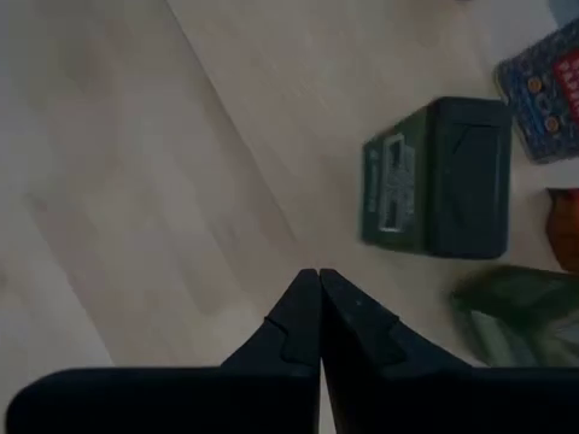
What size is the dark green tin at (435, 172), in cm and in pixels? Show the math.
True size ≈ 5.5 cm
Endpoints: (433, 256), (438, 98)
Size in pixels = √((438 − 433)² + (256 − 98)²) = 158 px
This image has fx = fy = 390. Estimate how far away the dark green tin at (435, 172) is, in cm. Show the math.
Distance from the camera = focal length × true size / size in pixels = 390 × 5.5 / 158 = 13.6 cm
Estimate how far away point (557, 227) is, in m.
0.216
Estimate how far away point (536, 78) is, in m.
0.197
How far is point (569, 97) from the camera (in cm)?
18.4
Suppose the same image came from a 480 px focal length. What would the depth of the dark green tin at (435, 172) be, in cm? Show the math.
Distance from the camera = focal length × true size / size in pixels = 480 × 5.5 / 158 = 16.7 cm
